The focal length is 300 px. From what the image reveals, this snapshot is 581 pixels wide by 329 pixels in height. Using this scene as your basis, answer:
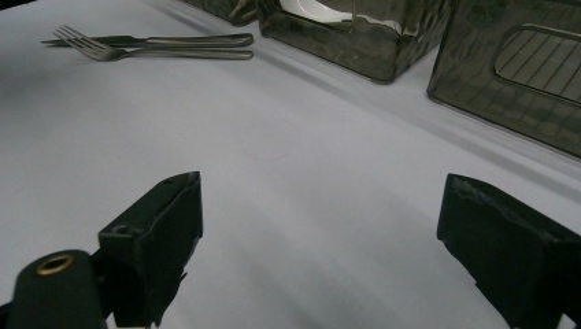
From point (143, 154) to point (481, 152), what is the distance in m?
0.212

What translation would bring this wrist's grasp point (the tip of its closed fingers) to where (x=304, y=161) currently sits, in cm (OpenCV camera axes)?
(0.0, -0.9, 7.0)

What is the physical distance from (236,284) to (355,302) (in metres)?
0.053

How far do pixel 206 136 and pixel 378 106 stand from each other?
0.122 metres

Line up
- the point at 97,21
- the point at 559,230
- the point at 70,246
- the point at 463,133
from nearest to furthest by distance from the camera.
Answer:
the point at 559,230
the point at 70,246
the point at 463,133
the point at 97,21

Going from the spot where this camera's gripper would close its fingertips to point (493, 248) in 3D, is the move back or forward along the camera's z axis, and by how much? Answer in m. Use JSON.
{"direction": "back", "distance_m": 0.041}

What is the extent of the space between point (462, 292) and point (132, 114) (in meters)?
0.240

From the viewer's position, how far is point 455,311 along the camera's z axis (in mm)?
120

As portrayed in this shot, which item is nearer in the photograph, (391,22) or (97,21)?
(391,22)

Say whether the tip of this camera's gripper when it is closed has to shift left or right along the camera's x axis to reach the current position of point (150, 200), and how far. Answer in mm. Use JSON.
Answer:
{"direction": "left", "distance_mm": 44}

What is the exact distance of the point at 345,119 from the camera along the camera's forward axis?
20.3 centimetres

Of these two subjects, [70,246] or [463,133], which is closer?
[70,246]

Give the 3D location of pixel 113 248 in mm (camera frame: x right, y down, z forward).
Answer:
(-36, 17, 61)

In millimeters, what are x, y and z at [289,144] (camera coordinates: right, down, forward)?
(0, -13, 192)

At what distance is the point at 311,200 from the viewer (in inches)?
6.40

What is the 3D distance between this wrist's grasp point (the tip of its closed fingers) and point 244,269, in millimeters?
60

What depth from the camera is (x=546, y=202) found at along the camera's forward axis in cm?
14.8

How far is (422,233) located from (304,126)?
9.9 cm

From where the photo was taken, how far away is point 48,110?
244 mm

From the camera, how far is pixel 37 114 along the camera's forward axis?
0.241m

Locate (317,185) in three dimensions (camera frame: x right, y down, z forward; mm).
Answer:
(15, 12, 169)

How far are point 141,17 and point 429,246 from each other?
1.294ft

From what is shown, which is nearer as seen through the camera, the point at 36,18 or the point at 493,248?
the point at 493,248

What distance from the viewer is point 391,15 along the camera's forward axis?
19.1 centimetres

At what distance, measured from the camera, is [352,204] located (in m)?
0.158

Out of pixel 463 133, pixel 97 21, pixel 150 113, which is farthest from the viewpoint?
pixel 97 21

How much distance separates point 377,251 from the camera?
14.0 centimetres
